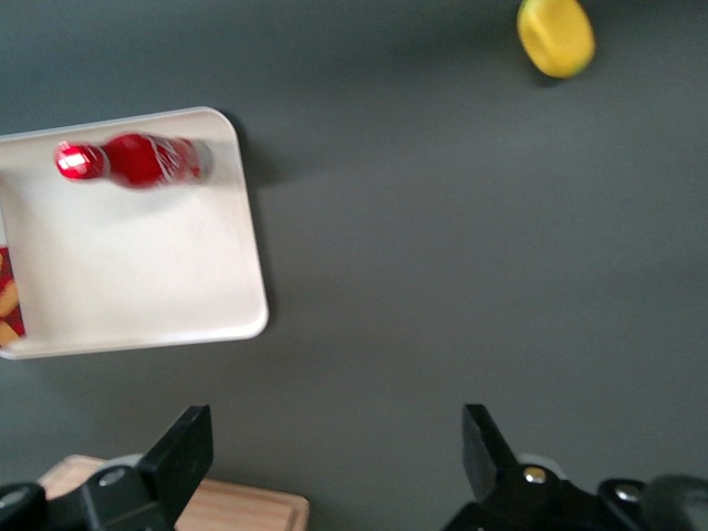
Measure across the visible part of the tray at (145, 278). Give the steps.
Actual span ≈ 27.1 cm
Edge pixels: (115, 120), (135, 347)
Span in pixels = √((135 − 115)² + (347 − 120)²) = 228 px
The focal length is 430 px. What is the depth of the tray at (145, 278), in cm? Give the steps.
Distance from the camera = focal length × actual span / span in pixels = 430 × 27.1 / 228 = 51.1 cm
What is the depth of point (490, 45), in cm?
43.1
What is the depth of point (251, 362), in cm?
52.1
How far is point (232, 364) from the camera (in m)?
0.524
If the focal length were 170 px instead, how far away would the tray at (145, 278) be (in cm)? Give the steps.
Distance from the camera = focal length × actual span / span in pixels = 170 × 27.1 / 228 = 20.2 cm
